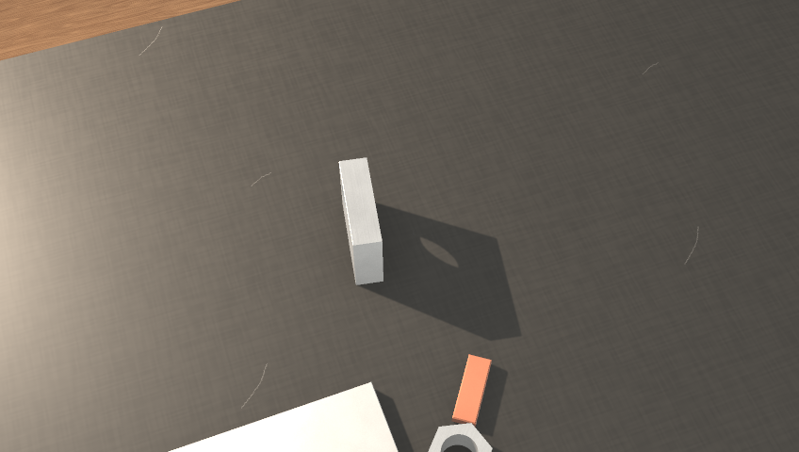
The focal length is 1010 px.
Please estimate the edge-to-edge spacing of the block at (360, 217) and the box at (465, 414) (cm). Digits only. 8.9
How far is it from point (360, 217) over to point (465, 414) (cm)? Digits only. 15.8
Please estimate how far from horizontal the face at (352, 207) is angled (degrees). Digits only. 1
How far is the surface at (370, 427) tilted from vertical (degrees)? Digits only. 90
